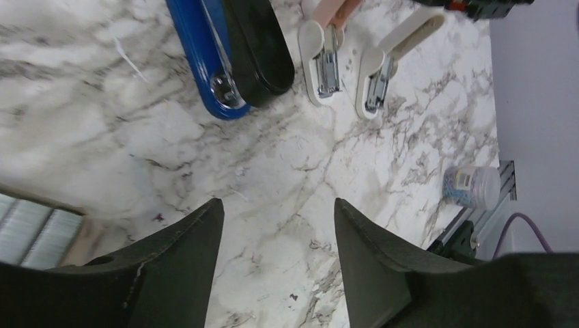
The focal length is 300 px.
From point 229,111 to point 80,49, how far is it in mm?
84

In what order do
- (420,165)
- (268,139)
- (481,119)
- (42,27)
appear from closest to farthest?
1. (42,27)
2. (268,139)
3. (420,165)
4. (481,119)

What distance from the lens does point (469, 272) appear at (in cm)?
4.2

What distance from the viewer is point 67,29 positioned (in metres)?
0.146

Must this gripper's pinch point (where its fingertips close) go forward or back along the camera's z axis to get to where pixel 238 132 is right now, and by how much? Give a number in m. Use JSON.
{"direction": "forward", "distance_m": 0.062}

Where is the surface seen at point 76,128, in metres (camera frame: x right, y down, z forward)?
(-0.112, -0.020, 0.151)

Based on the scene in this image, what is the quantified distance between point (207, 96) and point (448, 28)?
37.8 cm

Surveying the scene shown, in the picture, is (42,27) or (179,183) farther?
(179,183)

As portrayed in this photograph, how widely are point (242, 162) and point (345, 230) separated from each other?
0.389 feet

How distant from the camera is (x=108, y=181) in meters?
0.162

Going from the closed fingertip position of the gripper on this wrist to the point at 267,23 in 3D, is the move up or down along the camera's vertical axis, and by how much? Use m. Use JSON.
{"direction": "up", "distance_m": 0.093}

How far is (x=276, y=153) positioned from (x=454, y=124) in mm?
326

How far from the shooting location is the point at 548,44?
18.77 inches

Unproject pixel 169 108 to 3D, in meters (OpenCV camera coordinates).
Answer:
(-0.075, -0.036, 0.180)

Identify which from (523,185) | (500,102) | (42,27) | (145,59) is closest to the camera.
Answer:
(42,27)

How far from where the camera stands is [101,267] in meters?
0.064

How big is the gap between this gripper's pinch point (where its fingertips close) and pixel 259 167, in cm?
7.9

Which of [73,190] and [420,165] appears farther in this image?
[420,165]

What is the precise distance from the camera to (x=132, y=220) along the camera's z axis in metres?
0.170

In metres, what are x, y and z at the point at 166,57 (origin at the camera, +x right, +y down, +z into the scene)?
(-0.075, -0.066, 0.177)

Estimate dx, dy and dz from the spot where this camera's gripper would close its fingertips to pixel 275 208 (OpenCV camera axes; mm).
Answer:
(-6, 13, 87)

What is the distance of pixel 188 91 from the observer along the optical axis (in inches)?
7.33

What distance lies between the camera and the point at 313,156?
0.845 feet

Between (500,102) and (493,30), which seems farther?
(500,102)

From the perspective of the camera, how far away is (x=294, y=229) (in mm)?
250

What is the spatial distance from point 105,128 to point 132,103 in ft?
0.066

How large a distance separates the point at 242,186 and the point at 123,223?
7.9cm
